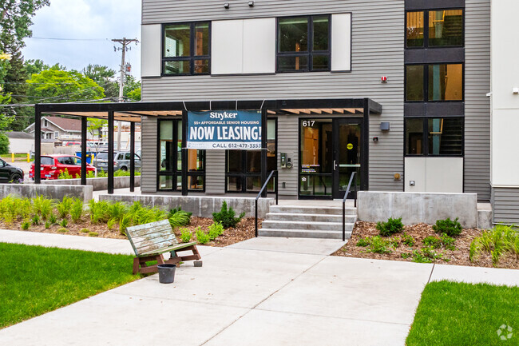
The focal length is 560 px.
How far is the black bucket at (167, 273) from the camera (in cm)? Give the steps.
Endpoints: (166, 263), (166, 283)
Actual size ~ 29.7 cm
Size in pixels = 283 - 263 = 20 px
Distance = focal length * actual size / size in pixels = 560 * 29.7 / 20 = 831.6 cm
